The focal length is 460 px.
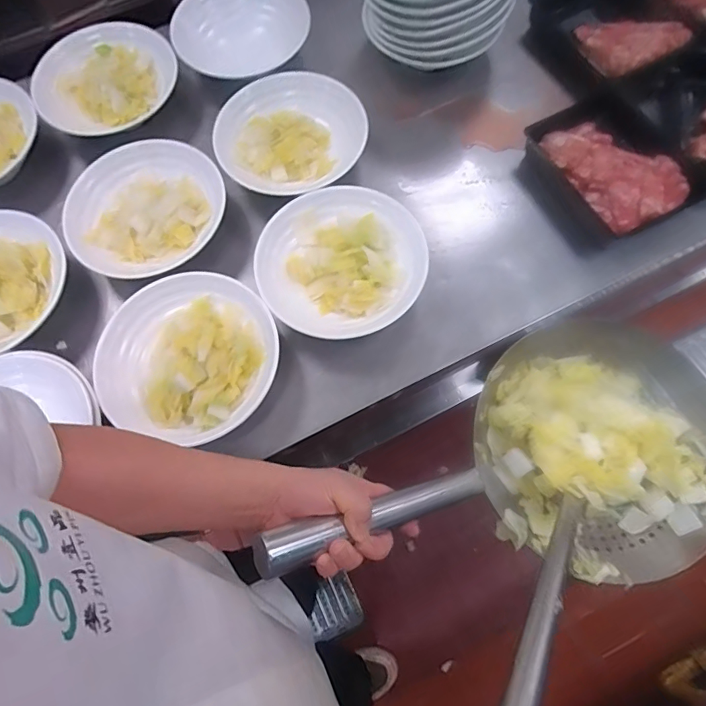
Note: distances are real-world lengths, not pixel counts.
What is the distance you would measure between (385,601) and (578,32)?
51.60 inches

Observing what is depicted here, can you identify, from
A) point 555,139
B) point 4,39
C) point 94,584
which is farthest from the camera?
point 4,39

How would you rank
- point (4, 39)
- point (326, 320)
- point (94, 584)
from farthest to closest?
point (4, 39)
point (326, 320)
point (94, 584)

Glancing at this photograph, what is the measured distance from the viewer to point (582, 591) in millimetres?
1375

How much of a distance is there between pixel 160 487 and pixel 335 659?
908 mm

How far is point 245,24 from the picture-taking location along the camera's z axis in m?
0.760

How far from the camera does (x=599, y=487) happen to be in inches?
17.99

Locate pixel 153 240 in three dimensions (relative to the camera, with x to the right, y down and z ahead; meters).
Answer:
(-0.281, -0.158, 0.644)

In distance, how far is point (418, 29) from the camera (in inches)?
25.31

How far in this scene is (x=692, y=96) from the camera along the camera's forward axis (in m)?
0.689

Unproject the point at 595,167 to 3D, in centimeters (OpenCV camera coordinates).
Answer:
(34.5, -26.3, 64.9)

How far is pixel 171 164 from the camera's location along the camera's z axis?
0.683m

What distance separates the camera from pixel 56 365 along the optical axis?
22.11 inches

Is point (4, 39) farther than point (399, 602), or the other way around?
point (4, 39)

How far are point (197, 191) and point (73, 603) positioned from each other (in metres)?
0.562

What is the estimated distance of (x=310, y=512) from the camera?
0.385m

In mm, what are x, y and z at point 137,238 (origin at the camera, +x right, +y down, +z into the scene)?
(-300, -160, 638)

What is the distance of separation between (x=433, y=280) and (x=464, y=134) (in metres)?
0.265

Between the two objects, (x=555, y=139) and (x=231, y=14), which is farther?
(x=231, y=14)

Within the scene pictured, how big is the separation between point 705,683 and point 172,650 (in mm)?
1243

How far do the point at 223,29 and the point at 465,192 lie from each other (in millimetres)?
491

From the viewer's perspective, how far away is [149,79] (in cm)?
72.2

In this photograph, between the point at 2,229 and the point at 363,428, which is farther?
the point at 363,428
